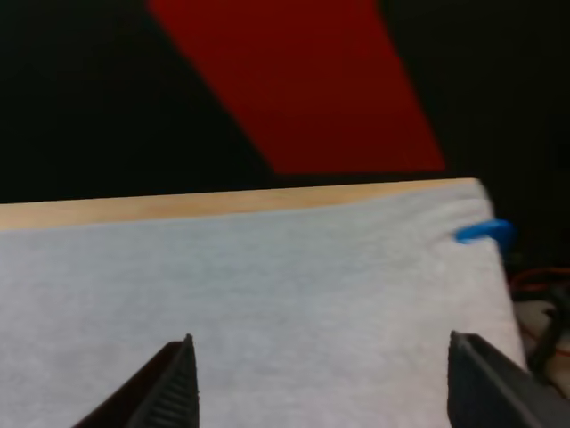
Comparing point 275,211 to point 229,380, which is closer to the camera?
point 229,380

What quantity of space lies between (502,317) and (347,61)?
0.463m

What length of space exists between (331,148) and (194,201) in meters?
0.400

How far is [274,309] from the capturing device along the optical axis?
0.519 metres

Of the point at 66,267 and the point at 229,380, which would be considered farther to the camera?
the point at 66,267

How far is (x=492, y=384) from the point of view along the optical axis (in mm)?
93

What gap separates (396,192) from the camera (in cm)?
59.3

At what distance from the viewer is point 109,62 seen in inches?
32.16

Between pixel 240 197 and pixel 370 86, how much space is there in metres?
0.346

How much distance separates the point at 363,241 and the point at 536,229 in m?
0.689

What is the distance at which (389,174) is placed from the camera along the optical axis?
1.000 meters

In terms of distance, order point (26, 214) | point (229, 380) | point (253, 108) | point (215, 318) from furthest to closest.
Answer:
point (253, 108)
point (26, 214)
point (215, 318)
point (229, 380)

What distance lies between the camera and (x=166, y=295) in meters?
0.540

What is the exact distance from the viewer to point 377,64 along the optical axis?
0.810 meters

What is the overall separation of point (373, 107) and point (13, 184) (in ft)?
2.122

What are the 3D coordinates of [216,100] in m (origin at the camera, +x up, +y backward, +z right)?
(0.195, -0.870, -0.119)

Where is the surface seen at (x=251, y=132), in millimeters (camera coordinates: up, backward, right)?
(153, -923, -68)

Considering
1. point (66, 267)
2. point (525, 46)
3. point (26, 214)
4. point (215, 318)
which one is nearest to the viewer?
point (215, 318)

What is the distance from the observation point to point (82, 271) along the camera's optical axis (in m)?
0.566

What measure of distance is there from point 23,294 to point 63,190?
507mm

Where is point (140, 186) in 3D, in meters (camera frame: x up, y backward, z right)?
(0.066, -1.014, -0.282)

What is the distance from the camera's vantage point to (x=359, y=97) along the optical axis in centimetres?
86.1

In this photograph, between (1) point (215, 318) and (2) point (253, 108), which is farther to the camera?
(2) point (253, 108)
